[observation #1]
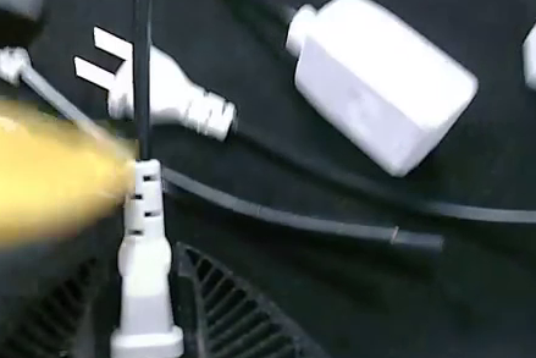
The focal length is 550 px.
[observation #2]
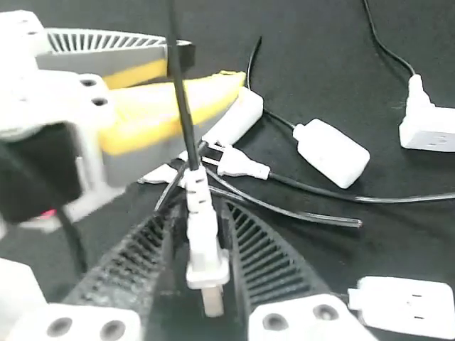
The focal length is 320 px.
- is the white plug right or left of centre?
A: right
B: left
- A
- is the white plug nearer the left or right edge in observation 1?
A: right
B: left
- A
